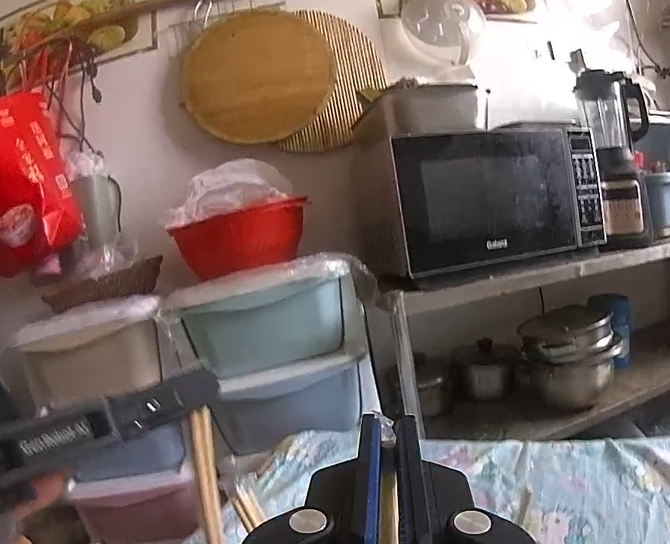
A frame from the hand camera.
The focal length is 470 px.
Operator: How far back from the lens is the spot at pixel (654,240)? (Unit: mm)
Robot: 947 mm
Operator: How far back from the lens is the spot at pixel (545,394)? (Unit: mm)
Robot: 947 mm
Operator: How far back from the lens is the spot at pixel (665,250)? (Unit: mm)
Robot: 893 mm
